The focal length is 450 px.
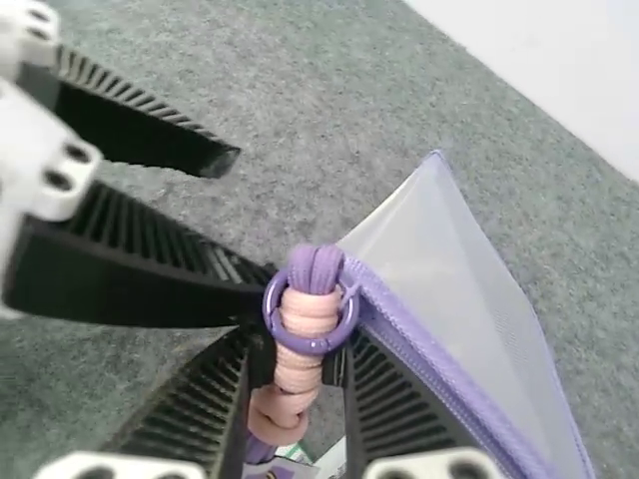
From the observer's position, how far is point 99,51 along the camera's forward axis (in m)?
0.339

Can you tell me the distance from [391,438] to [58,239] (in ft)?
0.231

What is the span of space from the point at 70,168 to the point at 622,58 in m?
0.445

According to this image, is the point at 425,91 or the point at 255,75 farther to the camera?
the point at 425,91

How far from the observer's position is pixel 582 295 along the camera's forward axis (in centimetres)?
33.6

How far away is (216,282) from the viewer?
103 millimetres

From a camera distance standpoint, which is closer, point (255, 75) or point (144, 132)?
point (144, 132)

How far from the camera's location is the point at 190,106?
0.335 meters

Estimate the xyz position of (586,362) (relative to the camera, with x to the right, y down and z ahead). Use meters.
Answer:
(0.174, 0.083, 0.305)

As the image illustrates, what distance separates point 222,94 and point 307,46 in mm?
105

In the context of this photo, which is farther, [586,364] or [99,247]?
[586,364]

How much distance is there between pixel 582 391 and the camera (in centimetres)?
29.3

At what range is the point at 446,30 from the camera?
475 millimetres

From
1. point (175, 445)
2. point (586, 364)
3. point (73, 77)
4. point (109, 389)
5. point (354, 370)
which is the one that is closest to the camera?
point (175, 445)

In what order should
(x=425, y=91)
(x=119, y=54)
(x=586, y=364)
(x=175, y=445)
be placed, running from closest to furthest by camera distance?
(x=175, y=445)
(x=586, y=364)
(x=119, y=54)
(x=425, y=91)

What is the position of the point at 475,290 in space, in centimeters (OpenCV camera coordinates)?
(10.1, 3.5, 31.1)

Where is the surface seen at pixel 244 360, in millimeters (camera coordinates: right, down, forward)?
(-19, 27, 101)

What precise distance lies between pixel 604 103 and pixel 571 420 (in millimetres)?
288

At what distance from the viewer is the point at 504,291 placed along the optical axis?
0.318 m

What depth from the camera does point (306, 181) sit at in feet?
1.069

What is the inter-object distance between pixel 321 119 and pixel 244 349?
0.286 meters

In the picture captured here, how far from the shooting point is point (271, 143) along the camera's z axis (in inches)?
13.23

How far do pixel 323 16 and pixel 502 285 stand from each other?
11.94 inches
